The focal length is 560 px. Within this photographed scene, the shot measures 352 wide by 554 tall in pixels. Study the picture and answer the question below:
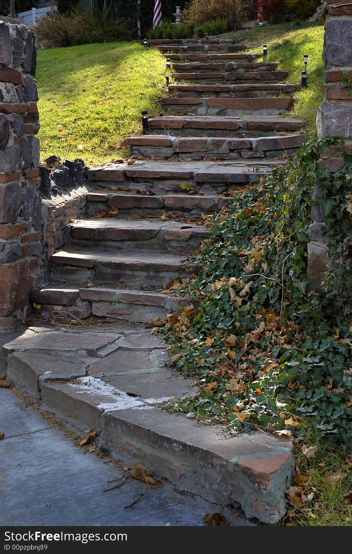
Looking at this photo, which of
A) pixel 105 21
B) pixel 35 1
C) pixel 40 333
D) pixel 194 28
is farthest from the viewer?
pixel 35 1

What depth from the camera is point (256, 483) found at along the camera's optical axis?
8.00 feet

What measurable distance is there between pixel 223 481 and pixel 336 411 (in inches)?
30.2

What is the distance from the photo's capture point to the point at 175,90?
9195 mm

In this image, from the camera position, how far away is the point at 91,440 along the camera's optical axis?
3.20 metres

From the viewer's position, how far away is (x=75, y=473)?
2.90 metres

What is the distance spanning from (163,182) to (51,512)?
4.21 meters

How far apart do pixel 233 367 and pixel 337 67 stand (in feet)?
6.28

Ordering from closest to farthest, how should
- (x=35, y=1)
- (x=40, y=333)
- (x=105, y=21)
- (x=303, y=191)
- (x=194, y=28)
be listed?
1. (x=303, y=191)
2. (x=40, y=333)
3. (x=194, y=28)
4. (x=105, y=21)
5. (x=35, y=1)

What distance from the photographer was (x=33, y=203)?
4.76 metres

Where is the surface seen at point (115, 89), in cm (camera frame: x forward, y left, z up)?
(967, 105, 325)

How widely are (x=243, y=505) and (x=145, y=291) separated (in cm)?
256

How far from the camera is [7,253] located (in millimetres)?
4445

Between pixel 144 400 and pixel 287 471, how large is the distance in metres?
1.06

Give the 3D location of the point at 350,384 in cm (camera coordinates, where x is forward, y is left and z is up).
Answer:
(304, -95, -59)

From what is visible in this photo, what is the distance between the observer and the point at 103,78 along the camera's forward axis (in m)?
10.6

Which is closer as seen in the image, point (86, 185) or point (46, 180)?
point (46, 180)

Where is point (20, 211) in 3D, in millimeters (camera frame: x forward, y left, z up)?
(4602, 1279, 543)

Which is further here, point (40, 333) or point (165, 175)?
point (165, 175)

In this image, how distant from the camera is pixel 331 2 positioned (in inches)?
129

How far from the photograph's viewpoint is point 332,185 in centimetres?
335

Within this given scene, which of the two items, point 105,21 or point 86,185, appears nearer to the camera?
point 86,185

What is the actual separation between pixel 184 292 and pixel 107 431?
1652 millimetres
